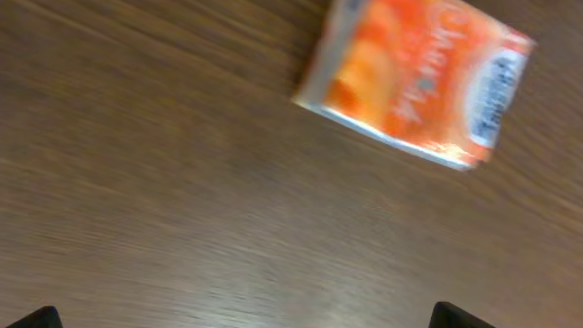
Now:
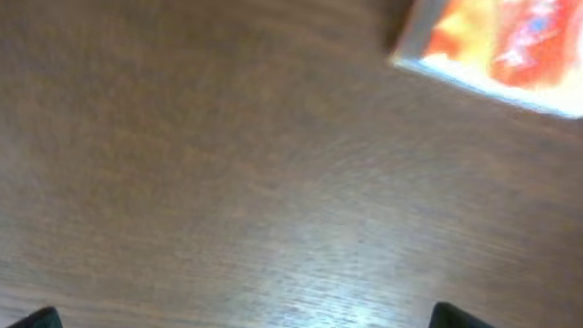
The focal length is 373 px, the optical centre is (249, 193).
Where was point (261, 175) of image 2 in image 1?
[164, 211]
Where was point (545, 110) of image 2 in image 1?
[434, 159]
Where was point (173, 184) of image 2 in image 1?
[64, 219]
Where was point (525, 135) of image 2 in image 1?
[417, 178]
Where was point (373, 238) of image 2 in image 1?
[279, 275]
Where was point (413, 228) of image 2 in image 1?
[318, 264]
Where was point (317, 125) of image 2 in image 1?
[223, 161]
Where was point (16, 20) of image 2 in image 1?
out of view
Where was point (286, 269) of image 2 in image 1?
[190, 308]
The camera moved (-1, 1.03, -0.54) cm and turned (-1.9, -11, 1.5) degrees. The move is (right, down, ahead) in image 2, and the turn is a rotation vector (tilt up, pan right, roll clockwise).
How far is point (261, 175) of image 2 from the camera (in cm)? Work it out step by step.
Same point in image 1: (164, 211)
Lens distortion: small
Without the rotation = (164, 211) rotated by (1.9, 11, -1.5) degrees = (237, 200)
Parallax in y = 200 − 175 = 25 px
Pixels from centre = 200 − 193 = 7 px
Depth = (focal length × move down − pixels from centre × move ahead) ÷ parallax = (373 × 1.03 − 7 × (-0.54)) ÷ 25 = (384.19 − (-3.78)) ÷ 25 = 387.97 ÷ 25 = 15.5 cm
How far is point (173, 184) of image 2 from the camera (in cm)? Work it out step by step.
Same point in image 1: (64, 219)
Lens distortion: small
Without the rotation = (64, 219) rotated by (1.9, 11, -1.5) degrees = (147, 209)
Parallax in x = 147 − 173 = -26 px
Pixels from centre = 147 − 249 = -102 px
Depth = (focal length × move right − pixels from centre × move ahead) ÷ parallax = (373 × (-1) − (-102) × (-0.54)) ÷ (-26) = (-373 − 55.08) ÷ (-26) = -428.08 ÷ (-26) = 16.5 cm
